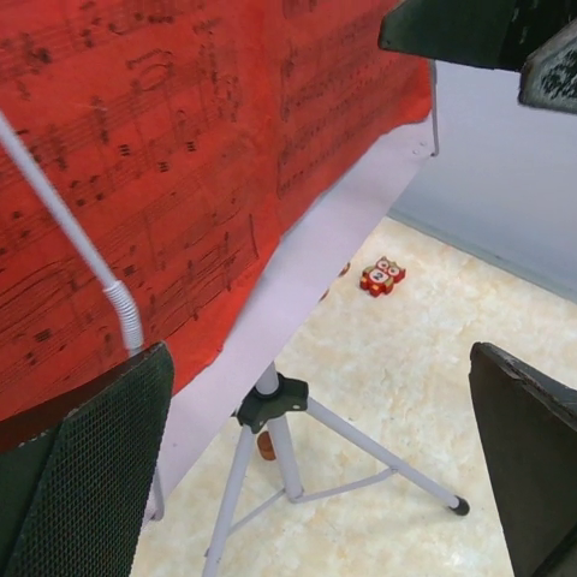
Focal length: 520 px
Q1. If you widened the canvas to add room next to the red page near (197, 108) on the side away from the silver leg near (317, 411), which edge would you extend, right or left?
(A) left
(B) right
A1. (A) left

Q2. If the camera may only move in a straight line, which of the silver leg near (317, 411) or the red page near (197, 108) is the shorter trip to bump?
(A) the red page
(B) the silver leg
A2. (A) the red page

Q3. Which way does the silver leg near (317, 411) slide in the picture if it's pulled toward the red page near (197, 108), left or right?
(A) right
(B) left
A3. (B) left

Q4. Adding atmospheric haze in post, where far objects fade toward gray, which of the red page near (197, 108) or the silver leg near (317, 411) would fade more toward gray?
(A) the red page
(B) the silver leg
A4. (B) the silver leg

